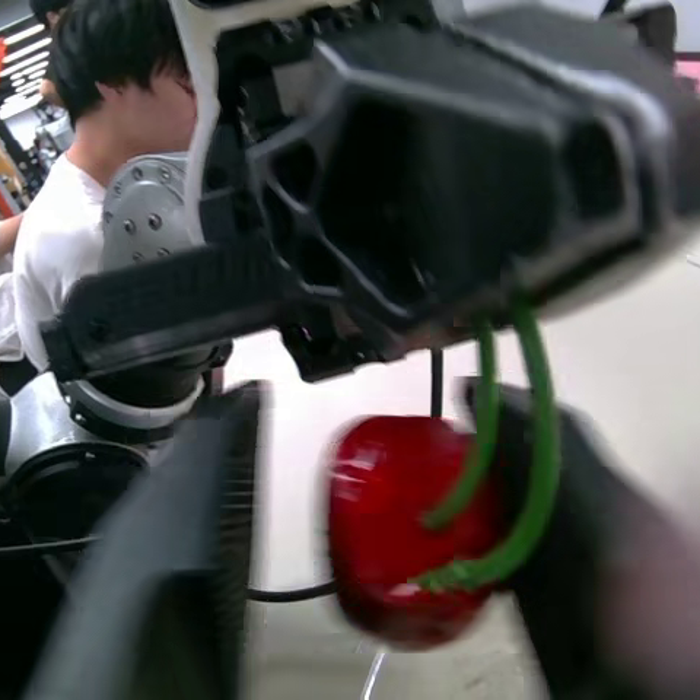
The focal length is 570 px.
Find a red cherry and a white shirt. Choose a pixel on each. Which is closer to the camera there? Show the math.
Red cherry: pixel (395, 465), depth ≈ 7.5 cm
White shirt: pixel (59, 247), depth ≈ 83.4 cm
Depths: 7.5 < 83.4
Closer to the camera: red cherry
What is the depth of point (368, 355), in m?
0.10
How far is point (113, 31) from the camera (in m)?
0.75
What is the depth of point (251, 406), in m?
0.08
